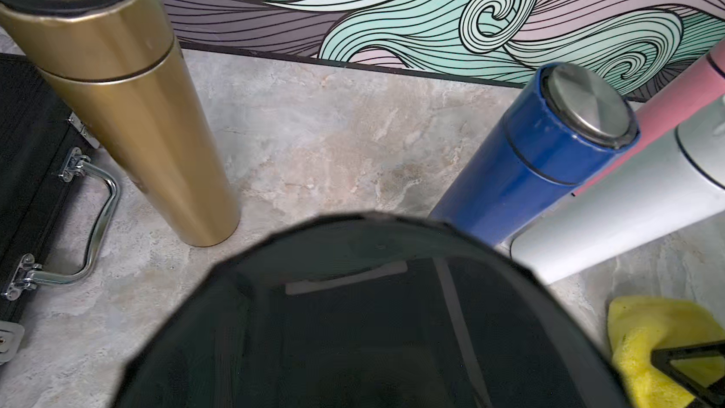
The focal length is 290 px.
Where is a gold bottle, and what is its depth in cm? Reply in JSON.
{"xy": [78, 7], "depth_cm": 11.7}
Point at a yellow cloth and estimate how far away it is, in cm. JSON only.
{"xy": [648, 323], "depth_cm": 31.9}
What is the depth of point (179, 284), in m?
0.28
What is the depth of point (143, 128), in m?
0.17
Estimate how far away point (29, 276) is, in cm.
23.4
